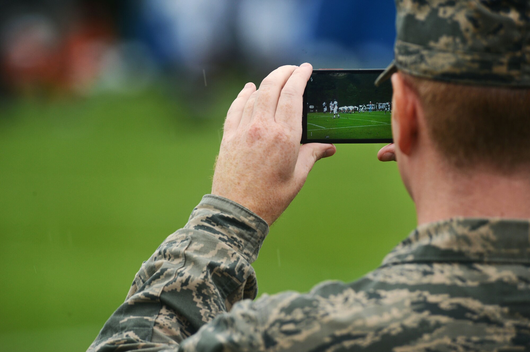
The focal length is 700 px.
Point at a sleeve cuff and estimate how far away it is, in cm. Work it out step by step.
Pixel: (231, 224)
Opposite edges: (198, 204), (262, 242)
Span in the image = √((262 - 198)² + (242 - 204)²) = 74 px
Actual span ≈ 9.5 cm
Distance = focal length · actual span / span in the image = 700 · 9.5 / 74 = 89.9 cm
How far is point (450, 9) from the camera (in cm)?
73.4
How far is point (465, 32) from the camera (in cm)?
72.9
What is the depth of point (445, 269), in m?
0.726
